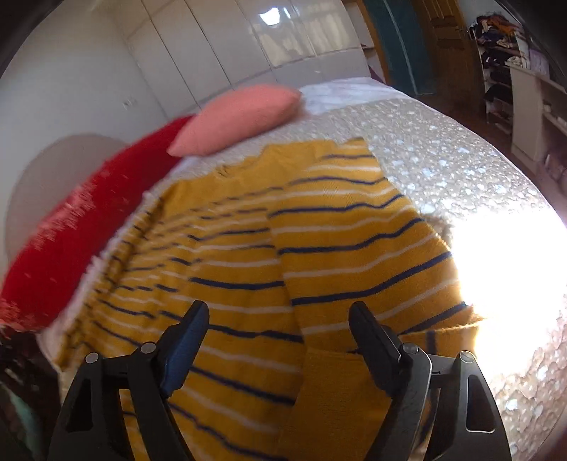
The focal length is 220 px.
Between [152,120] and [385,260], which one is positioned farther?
[152,120]

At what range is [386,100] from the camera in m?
0.449

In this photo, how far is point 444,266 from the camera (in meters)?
0.125

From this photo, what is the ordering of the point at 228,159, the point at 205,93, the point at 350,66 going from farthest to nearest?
the point at 205,93, the point at 350,66, the point at 228,159

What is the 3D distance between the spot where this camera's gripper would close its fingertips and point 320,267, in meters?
0.045

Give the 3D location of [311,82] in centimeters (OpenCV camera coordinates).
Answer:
(28.4, -147.2, 158.9)

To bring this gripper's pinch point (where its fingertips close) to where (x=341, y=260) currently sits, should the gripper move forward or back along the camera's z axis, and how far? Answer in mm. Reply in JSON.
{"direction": "forward", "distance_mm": 31}

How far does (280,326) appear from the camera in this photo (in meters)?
0.142

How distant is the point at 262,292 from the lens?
168 millimetres

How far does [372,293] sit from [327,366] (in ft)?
0.196

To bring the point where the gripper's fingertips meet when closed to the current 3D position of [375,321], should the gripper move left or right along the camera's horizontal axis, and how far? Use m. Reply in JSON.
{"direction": "right", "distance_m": 0.042}

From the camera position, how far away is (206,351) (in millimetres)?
150

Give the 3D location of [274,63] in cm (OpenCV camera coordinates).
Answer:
(-5.6, -163.5, 148.0)

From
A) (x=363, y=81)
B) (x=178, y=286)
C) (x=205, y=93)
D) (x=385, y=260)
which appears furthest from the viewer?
(x=205, y=93)

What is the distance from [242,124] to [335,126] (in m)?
0.258

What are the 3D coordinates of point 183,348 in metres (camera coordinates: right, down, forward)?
(-0.041, 0.044, 0.078)

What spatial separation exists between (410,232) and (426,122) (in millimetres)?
298

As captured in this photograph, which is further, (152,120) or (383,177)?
(152,120)

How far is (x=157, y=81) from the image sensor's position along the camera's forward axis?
1.575m

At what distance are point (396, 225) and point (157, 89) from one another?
2.661 metres

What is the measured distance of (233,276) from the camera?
192 mm

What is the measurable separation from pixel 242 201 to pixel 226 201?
1.53 inches

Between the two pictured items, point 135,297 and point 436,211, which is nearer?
point 436,211

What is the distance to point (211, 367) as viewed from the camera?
5.45 inches

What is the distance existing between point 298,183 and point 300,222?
5.3cm

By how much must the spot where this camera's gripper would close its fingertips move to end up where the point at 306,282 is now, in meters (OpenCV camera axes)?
(0.017, -0.009, 0.023)

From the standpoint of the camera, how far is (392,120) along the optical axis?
13.34 inches
